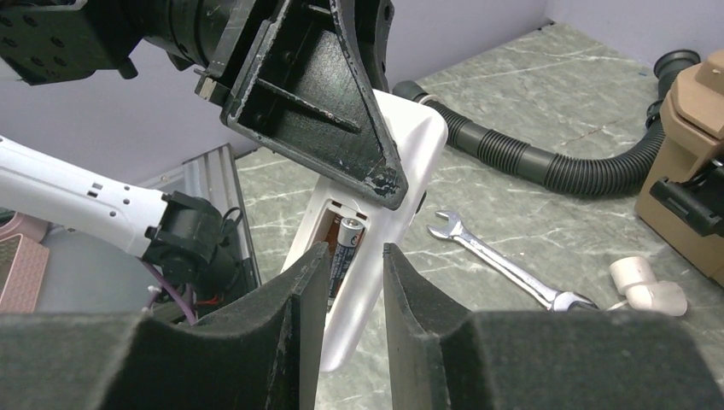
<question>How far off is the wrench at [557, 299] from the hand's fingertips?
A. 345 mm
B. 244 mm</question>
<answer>A. 345 mm</answer>
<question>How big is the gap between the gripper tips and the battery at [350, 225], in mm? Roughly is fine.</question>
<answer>14 mm.</answer>
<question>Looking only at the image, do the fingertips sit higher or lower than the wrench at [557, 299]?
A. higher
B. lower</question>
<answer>A. higher</answer>
